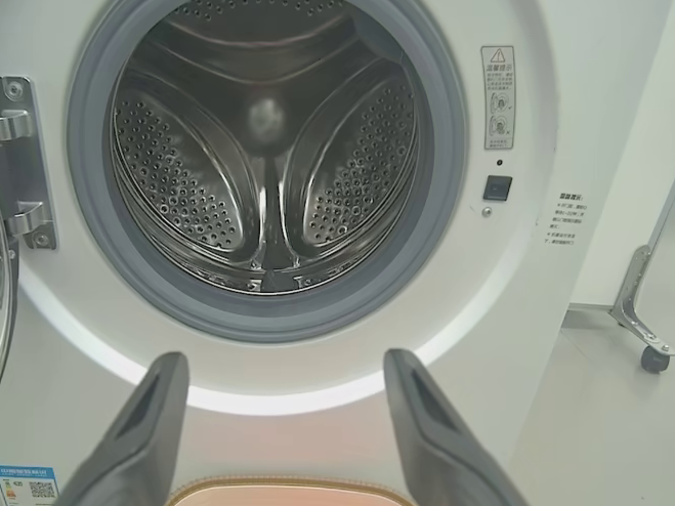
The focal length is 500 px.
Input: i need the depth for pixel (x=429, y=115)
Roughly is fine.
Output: Its depth is about 0.41 meters.
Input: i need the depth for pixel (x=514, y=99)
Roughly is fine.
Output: Its depth is about 0.41 meters.
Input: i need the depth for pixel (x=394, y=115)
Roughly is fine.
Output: Its depth is about 0.44 meters.
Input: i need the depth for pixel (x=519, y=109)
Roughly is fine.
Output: Its depth is about 0.42 meters.
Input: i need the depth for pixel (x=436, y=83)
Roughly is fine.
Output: Its depth is about 0.40 meters.
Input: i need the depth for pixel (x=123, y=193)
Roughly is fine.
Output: Its depth is about 0.42 meters.
